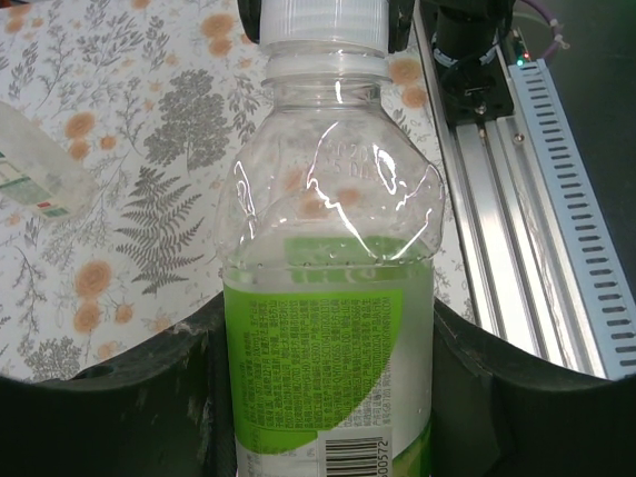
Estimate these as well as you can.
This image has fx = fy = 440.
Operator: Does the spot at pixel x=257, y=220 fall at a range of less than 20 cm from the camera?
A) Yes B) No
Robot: A) Yes
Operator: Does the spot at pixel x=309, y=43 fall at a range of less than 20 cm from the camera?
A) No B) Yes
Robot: B) Yes
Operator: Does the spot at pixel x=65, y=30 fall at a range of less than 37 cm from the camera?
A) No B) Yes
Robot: A) No
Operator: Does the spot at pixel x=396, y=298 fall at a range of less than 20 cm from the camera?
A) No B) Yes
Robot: B) Yes
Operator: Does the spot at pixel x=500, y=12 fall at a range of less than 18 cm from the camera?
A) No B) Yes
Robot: A) No
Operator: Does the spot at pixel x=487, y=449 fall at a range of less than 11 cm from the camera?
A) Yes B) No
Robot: A) Yes
